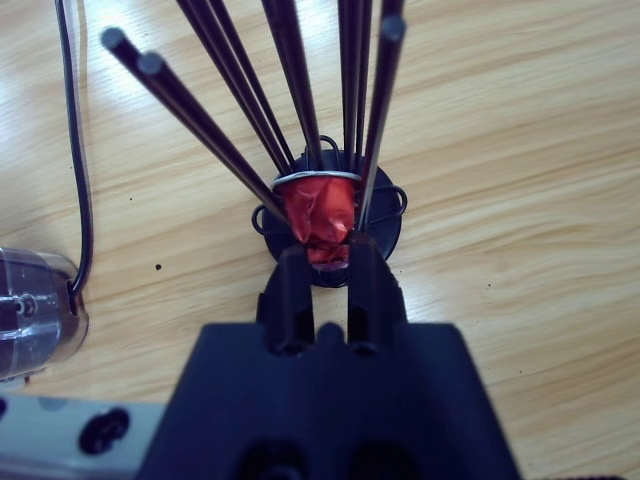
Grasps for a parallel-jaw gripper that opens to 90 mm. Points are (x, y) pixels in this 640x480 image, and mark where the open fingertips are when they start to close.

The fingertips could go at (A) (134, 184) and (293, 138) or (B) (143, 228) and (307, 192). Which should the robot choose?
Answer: A

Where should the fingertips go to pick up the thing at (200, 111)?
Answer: [[177, 185], [260, 111]]

